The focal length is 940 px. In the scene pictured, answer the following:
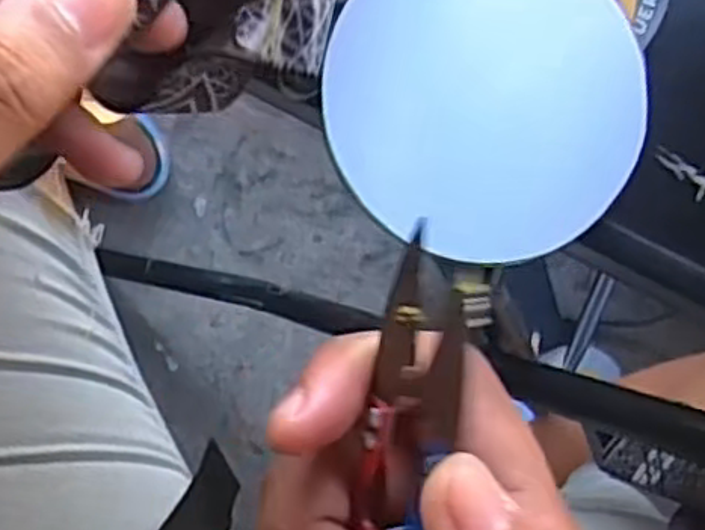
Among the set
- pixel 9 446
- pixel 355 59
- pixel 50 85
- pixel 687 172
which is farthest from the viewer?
pixel 9 446

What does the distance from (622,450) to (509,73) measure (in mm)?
371

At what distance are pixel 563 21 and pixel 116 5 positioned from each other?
0.10m

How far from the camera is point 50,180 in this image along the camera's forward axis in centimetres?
44.9

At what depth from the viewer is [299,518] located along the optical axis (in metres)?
0.18

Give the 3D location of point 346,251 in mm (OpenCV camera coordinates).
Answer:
(-6, -14, 923)

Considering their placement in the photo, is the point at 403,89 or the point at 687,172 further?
the point at 687,172

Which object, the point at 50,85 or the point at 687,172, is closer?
the point at 50,85

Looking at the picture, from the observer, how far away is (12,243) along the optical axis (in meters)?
0.41

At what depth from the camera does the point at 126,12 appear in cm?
15.6

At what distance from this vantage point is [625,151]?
0.704 ft

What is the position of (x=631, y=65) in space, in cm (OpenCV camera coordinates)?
(6.4, -4.6, 21.4)

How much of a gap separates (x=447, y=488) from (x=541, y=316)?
2.644 feet

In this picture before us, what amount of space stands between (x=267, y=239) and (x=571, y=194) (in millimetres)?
704

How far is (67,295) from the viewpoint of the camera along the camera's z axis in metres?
0.44

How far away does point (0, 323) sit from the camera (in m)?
0.40

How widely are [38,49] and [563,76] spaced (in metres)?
0.12

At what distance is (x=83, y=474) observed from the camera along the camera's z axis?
399mm

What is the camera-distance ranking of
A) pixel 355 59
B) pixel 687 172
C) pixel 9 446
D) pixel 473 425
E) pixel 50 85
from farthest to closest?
pixel 9 446
pixel 687 172
pixel 355 59
pixel 473 425
pixel 50 85

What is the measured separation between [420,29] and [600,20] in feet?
0.14

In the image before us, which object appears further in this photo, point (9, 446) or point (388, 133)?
point (9, 446)

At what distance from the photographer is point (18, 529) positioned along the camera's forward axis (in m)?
0.38

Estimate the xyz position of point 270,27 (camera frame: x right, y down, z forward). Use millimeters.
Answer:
(-17, -49, 194)
